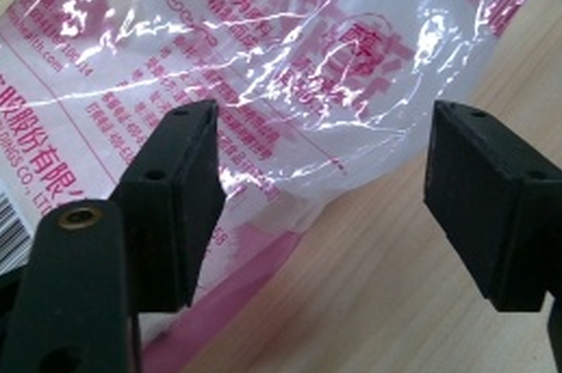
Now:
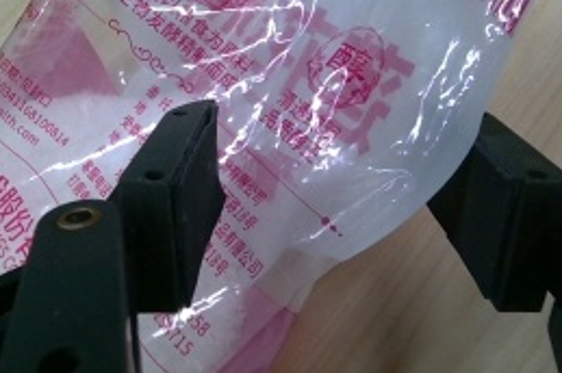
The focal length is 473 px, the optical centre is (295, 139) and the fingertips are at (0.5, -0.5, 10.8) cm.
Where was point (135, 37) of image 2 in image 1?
out of view
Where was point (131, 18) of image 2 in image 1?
out of view
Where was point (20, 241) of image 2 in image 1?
[35, 153]
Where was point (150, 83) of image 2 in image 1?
[178, 32]
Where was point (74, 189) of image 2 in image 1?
[93, 115]
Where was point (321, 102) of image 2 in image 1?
[332, 69]
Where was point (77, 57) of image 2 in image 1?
out of view
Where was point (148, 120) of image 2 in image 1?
[171, 64]
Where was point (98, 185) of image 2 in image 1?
[117, 113]
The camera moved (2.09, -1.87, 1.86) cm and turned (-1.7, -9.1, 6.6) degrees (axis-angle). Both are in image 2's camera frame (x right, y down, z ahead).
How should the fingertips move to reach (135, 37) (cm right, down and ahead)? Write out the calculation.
Same point in image 1: out of view, so can't triangulate
Depth by eye ~ 11.9 cm
Right of the camera = (x - centre x) * depth / focal length = (135 - 295) * 11.9 / 473 = -4.0 cm
Down from the camera = (y - centre y) * depth / focal length = (37 - 139) * 11.9 / 473 = -2.6 cm
From the fingertips = (right, down, depth) - fingertips = (-4.0, -2.6, 11.9) - (0.5, -0.5, 10.8) = (-4.5, -2.1, 1.1) cm
Is that point where the fingertips would close? no
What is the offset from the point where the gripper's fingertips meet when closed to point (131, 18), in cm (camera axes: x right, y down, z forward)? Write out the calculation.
Same point in image 1: out of view, so can't triangulate
Depth by eye ~ 11.9 cm
Right of the camera = (x - centre x) * depth / focal length = (131 - 295) * 11.9 / 473 = -4.1 cm
Down from the camera = (y - centre y) * depth / focal length = (18 - 139) * 11.9 / 473 = -3.0 cm
From the fingertips = (right, down, depth) - fingertips = (-4.1, -3.0, 11.9) - (0.5, -0.5, 10.8) = (-4.6, -2.5, 1.1) cm
Is that point where the fingertips would close? no
